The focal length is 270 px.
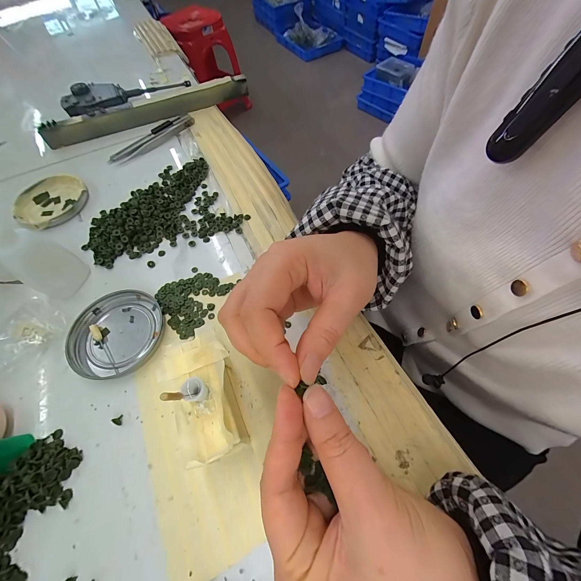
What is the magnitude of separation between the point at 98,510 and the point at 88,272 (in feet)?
0.678

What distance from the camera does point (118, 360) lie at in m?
0.227

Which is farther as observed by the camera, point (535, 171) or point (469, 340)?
point (469, 340)

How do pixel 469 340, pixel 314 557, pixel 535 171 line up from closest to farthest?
pixel 314 557 < pixel 535 171 < pixel 469 340

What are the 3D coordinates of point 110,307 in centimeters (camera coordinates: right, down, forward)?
(-17.0, 1.6, 25.2)

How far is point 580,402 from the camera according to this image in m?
0.156

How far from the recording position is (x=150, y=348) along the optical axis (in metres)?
0.230

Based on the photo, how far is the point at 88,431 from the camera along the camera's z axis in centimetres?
20.2

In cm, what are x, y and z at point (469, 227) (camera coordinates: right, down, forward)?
(12.8, -4.5, 19.1)

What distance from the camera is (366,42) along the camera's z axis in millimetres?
2128

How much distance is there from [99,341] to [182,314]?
0.074m

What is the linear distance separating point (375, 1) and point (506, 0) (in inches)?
97.48

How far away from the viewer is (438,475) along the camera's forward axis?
17.6 cm

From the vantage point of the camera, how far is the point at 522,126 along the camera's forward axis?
14.2 cm

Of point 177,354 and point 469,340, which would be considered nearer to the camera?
point 177,354

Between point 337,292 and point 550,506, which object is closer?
point 337,292

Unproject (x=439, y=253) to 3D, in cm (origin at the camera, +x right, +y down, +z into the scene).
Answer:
(12.0, -3.0, 21.6)

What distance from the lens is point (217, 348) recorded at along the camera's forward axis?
19.2cm

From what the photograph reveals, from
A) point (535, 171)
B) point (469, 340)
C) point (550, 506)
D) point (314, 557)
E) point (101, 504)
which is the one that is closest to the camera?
point (314, 557)

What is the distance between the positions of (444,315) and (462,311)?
70 mm

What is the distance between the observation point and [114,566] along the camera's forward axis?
0.165 meters

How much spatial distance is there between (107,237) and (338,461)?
305 millimetres

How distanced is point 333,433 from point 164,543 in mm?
142
